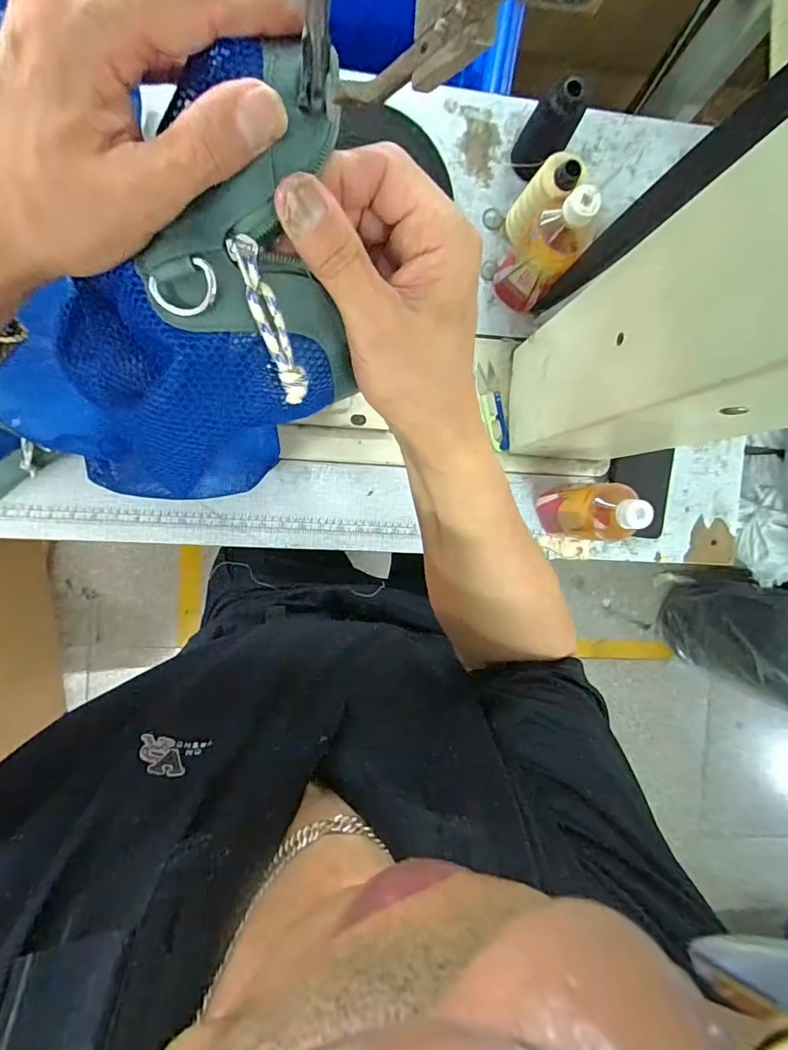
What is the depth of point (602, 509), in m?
0.53
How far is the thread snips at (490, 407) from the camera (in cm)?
63.9
